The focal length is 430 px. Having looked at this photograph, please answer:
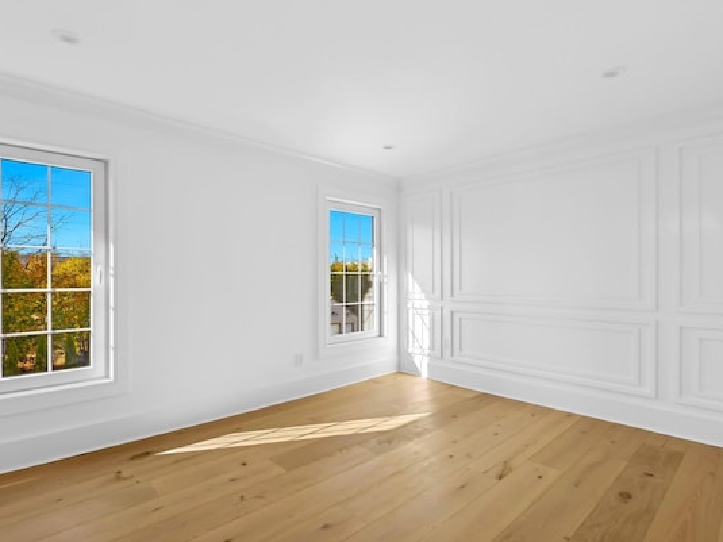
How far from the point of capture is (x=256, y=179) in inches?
151

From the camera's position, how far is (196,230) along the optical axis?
3452 mm

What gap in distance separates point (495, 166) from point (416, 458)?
9.43 ft

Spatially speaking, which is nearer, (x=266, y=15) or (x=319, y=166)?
(x=266, y=15)

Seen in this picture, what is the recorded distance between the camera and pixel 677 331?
3.26 meters

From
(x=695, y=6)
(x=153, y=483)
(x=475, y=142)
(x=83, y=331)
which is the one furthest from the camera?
(x=475, y=142)

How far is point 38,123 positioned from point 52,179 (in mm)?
356

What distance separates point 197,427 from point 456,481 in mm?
2035

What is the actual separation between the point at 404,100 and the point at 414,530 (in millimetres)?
2549

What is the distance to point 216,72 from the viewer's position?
2503 mm

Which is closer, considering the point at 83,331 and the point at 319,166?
the point at 83,331

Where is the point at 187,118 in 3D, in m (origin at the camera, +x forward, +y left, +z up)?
(3.21, 1.33, 1.16)

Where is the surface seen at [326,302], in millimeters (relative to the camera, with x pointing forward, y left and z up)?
(4388, 365, -319)

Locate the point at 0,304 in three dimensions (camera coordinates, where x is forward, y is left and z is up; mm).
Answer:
(2635, 2276, -213)

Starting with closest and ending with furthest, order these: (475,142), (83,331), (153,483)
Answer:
(153,483)
(83,331)
(475,142)

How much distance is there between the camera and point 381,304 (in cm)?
515

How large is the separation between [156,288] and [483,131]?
2.89 m

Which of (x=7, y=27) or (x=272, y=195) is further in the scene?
(x=272, y=195)

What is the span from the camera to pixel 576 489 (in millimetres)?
2467

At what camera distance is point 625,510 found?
7.44ft

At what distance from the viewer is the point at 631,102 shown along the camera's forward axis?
2.99 metres

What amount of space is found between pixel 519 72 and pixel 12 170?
10.6 ft

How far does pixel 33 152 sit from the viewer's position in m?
2.74
